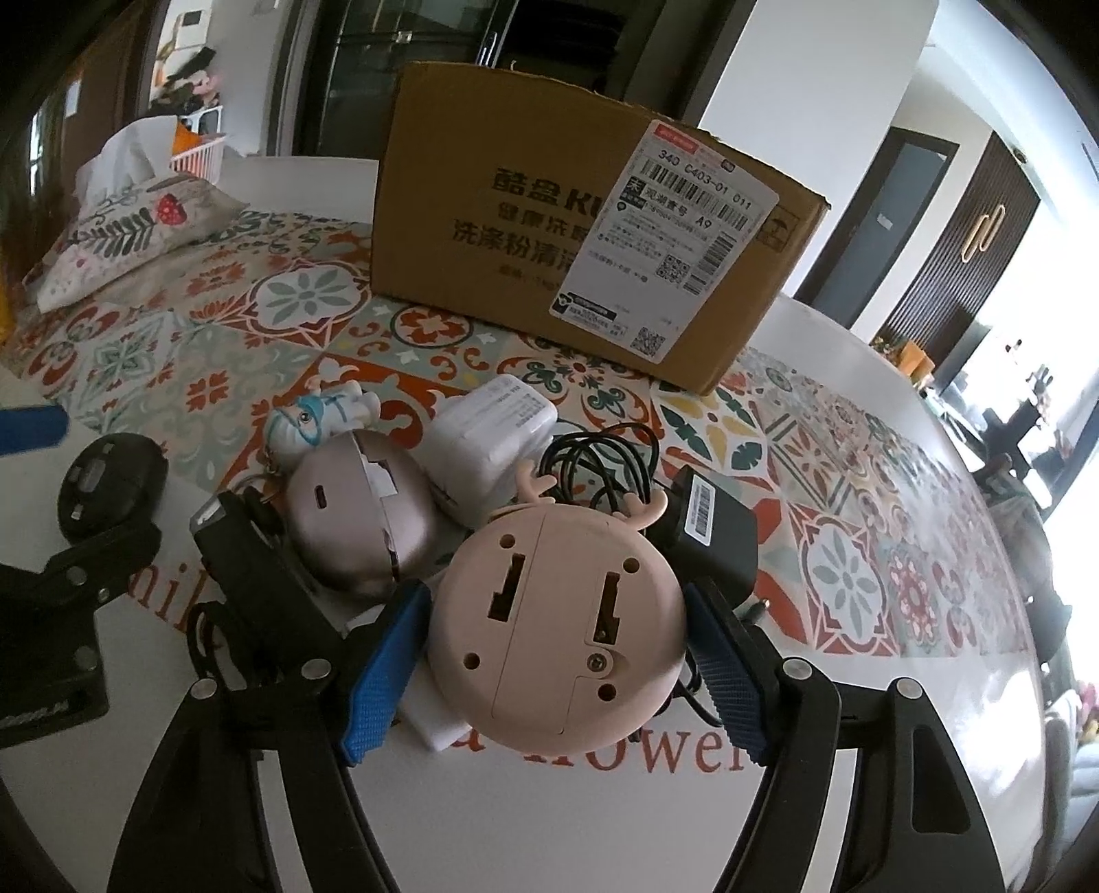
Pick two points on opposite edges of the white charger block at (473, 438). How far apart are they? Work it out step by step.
Real size: about 3.1 cm
Edges: (438, 411), (514, 470)
Apparent size = sqrt((514 - 438)^2 + (470 - 411)^2) = 96 px
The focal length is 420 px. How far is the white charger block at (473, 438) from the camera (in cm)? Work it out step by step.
Distance = focal length * real size / apparent size = 420 * 3.1 / 96 = 13.6 cm
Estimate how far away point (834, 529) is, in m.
0.230
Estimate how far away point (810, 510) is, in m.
0.233
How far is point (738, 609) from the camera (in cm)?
16.9
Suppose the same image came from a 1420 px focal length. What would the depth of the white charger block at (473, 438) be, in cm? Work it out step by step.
Distance = focal length * real size / apparent size = 1420 * 3.1 / 96 = 45.9 cm
